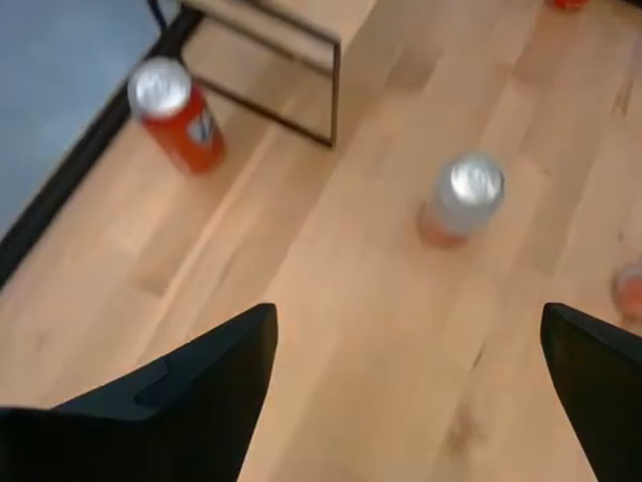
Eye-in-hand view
1. In the eye-in-hand camera, how far vertically is the can @ (166, 98) from the gripper's approach line, in mm?
up: 48 millimetres
2. I need the approach-axis distance from the fingertips to the can @ (166, 98). [mm]
304 millimetres
3. The gripper needs to line up with the can @ (166, 98); what side-to-side move does that take, in mm?
left: 187 millimetres
